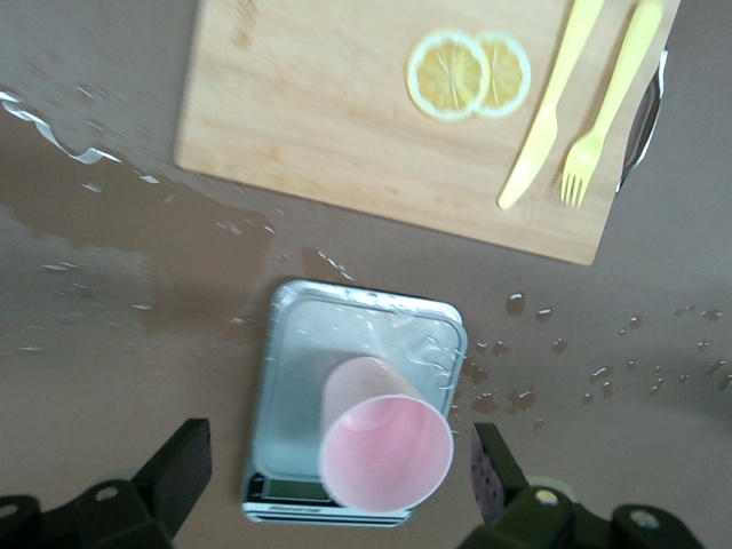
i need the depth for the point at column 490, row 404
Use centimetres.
39.9
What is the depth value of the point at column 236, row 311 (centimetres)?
33.9
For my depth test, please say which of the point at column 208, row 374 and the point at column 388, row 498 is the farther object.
point at column 208, row 374
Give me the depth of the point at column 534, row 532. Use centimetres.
9.1
